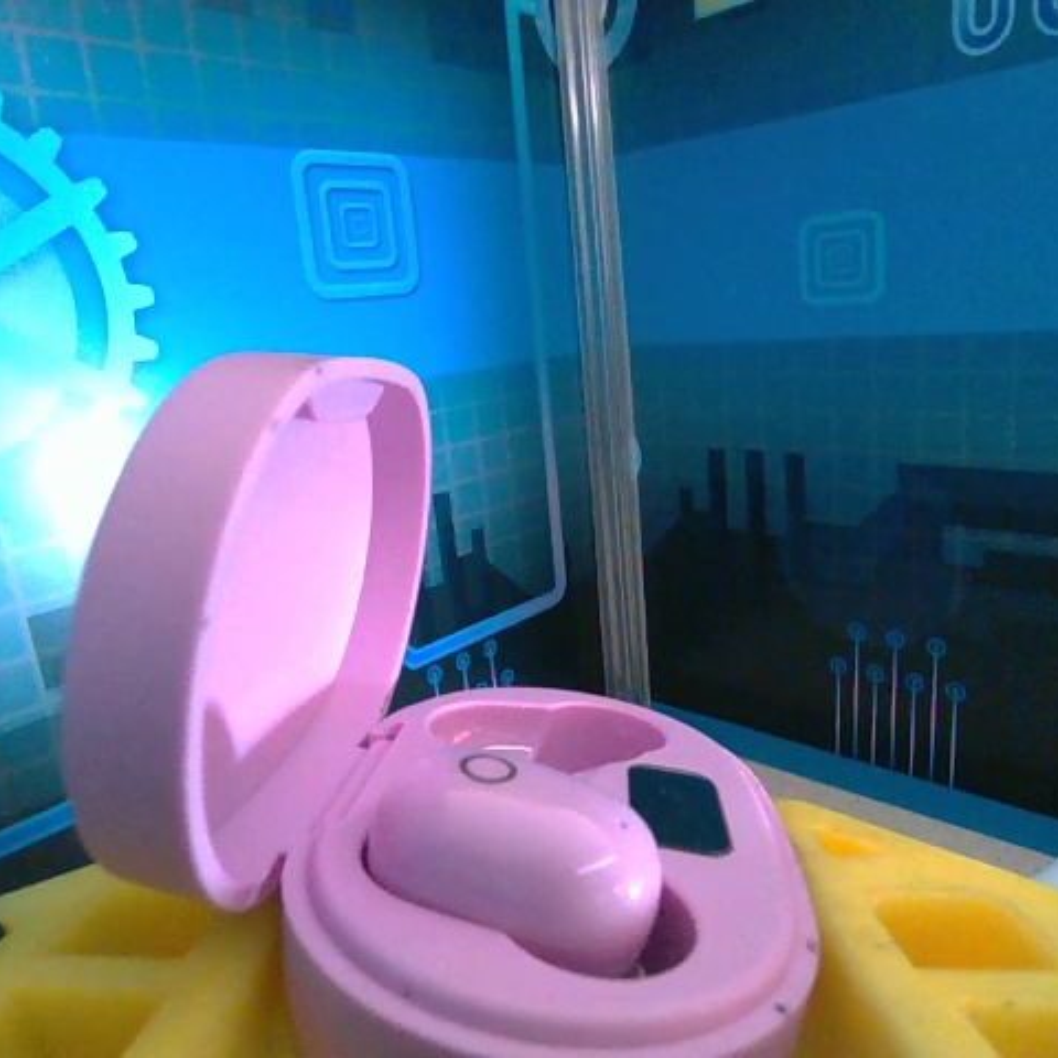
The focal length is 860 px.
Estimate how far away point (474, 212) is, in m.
0.796
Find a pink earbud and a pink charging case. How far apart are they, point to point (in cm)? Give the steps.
Pink earbud: pixel (501, 843), depth ≈ 5.9 cm
Pink charging case: pixel (245, 605), depth ≈ 6.9 cm
Offset across the image ≈ 2.6 cm
Depth offset = 6.9 − 5.9 = 1.0 cm
Total distance = √(offset across the image² + depth offset²) = √(2.6² + 1.0²) = 2.8 cm
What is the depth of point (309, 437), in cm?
7.3
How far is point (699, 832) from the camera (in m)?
0.070
